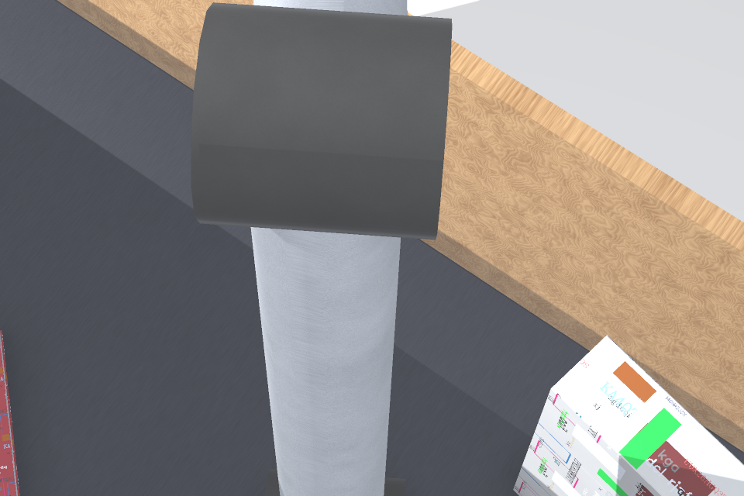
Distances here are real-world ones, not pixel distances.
- straight-line distance the point at (489,19) to the point at (303,156): 165 cm
- proximity winner the point at (12,494) vs the point at (520,80): the point at (12,494)
- straight-line distance the point at (364,105) to the point at (122,184): 84 cm
